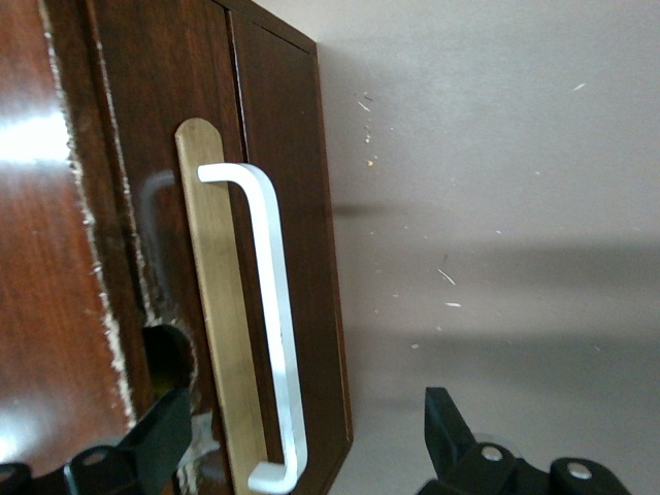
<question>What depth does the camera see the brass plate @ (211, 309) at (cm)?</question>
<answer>The depth is 18.2 cm.</answer>
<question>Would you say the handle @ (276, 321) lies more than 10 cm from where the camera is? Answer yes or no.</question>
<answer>Yes</answer>
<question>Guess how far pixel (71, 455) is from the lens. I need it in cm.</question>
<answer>The depth is 16.9 cm.</answer>
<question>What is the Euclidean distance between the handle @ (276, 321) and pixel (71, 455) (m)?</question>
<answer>~0.104 m</answer>
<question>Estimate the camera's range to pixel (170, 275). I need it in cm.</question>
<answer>16.3 cm, roughly.</answer>
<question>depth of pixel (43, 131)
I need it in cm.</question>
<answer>That's 13.2 cm.</answer>
